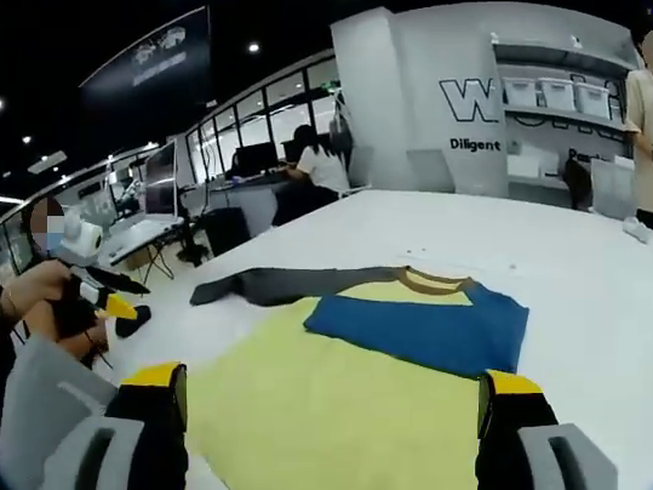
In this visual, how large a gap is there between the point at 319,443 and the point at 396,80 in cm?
270.6

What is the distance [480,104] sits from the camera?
6.208 feet

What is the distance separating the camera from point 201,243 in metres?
3.390

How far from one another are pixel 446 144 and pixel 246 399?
8.857ft

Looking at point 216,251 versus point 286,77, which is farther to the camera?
point 286,77

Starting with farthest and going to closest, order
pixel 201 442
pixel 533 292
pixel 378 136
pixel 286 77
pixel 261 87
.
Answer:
pixel 261 87 → pixel 286 77 → pixel 378 136 → pixel 533 292 → pixel 201 442

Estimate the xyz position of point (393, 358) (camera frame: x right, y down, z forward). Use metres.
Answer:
(0.079, 0.133, 0.274)

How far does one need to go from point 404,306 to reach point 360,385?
0.150 meters

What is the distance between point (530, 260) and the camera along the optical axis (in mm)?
405

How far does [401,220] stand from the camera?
0.736 metres

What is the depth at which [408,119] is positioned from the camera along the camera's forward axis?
2.244 m

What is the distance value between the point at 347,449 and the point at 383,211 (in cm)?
75.5

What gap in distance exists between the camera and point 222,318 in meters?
0.407

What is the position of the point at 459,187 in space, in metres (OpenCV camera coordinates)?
(1.362, -0.602, 2.327)

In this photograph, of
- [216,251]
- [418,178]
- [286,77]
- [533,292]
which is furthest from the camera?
[286,77]

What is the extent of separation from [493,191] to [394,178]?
3.422 feet

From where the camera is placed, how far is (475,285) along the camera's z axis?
36.7 centimetres

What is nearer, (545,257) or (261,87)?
(545,257)

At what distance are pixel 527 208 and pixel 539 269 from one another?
486 mm

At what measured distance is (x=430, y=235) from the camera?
0.599 metres

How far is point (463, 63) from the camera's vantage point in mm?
1795

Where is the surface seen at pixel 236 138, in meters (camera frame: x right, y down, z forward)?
(-1.864, -2.230, 4.791)

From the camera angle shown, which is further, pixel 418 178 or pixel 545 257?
pixel 418 178
